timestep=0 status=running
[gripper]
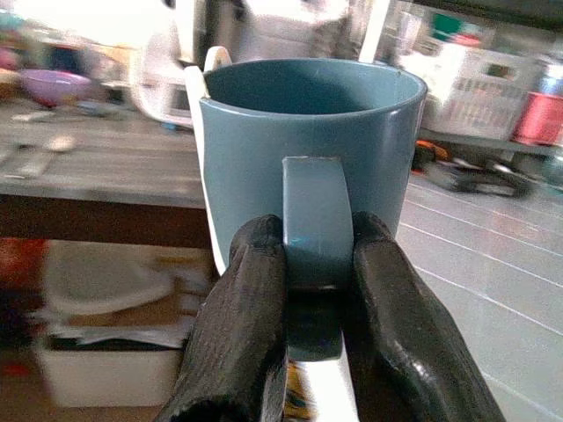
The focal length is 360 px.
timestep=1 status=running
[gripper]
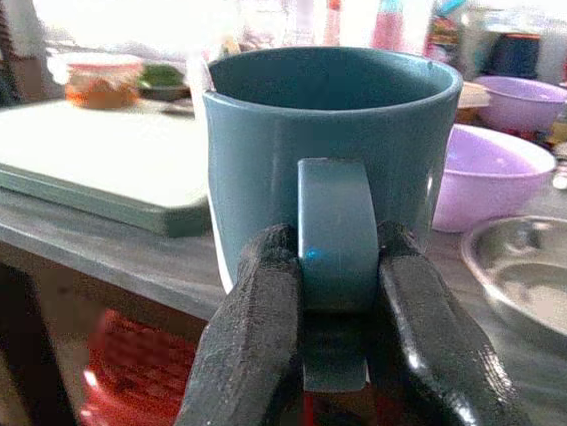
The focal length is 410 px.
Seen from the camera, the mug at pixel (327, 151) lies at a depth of 0.090 m.
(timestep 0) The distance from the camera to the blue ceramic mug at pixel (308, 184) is 0.085 m.
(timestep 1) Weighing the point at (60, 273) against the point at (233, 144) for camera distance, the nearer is the point at (233, 144).
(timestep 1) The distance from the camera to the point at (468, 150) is 0.356 m.
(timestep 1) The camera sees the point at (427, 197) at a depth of 0.114 m.
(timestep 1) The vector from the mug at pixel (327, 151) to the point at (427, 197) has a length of 0.041 m.
